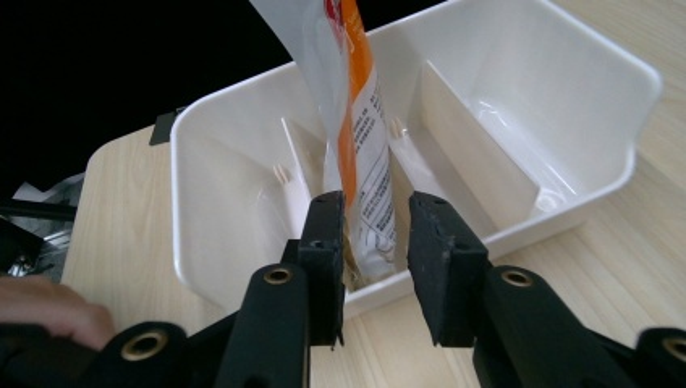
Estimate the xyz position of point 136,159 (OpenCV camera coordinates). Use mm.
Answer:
(-209, -35, 356)

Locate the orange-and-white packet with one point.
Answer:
(356, 122)

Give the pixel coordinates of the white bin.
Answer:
(567,201)

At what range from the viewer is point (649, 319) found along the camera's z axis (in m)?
0.182

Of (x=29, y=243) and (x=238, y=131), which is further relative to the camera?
(x=29, y=243)

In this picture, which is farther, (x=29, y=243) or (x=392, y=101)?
(x=29, y=243)

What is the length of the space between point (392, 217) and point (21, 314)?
16.7 centimetres

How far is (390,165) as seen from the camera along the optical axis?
21.8 cm

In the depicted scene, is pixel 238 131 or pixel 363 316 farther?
pixel 238 131

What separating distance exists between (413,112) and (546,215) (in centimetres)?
13.9

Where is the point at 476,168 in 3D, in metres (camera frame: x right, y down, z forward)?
(0.086, -0.016, 0.225)

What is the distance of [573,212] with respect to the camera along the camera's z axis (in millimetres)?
180

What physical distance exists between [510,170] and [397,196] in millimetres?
68

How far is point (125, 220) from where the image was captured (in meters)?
0.310

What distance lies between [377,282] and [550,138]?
158mm

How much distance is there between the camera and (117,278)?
0.277 metres

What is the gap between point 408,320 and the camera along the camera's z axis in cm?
20.9

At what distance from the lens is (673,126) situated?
24.3cm

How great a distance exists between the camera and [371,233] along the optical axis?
18.1 centimetres
